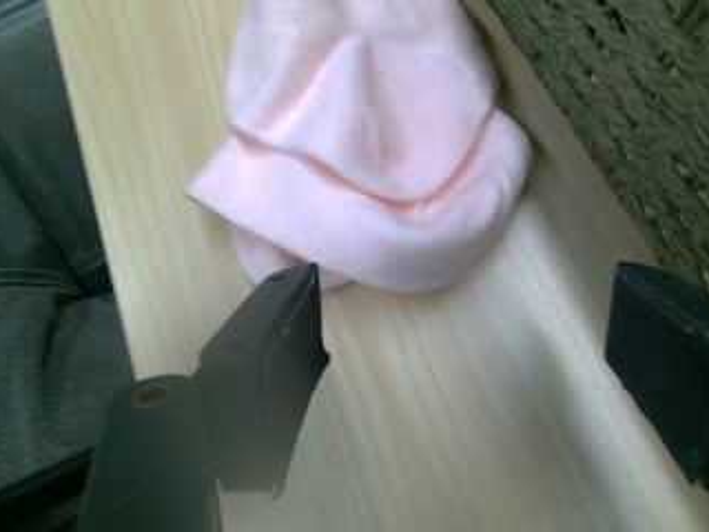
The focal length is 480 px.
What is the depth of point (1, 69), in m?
0.29
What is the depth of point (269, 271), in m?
0.15
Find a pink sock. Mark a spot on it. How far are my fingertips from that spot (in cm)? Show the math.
Where the fingertips would meet: at (460, 293), depth ~ 11.2 cm
Pink sock: at (371, 145), depth ~ 15.0 cm
Ahead = object depth - fingertip depth = 15.0 - 11.2 = 3.8 cm
Right of the fingertips ~ -2.5 cm
Down from the fingertips ~ -4.4 cm
Total distance = sqrt(ahead**2 + right**2 + down**2) = sqrt(3.8**2 + (-2.5)**2 + (-4.4)**2) = 6.3 cm
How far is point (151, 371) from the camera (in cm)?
15.0
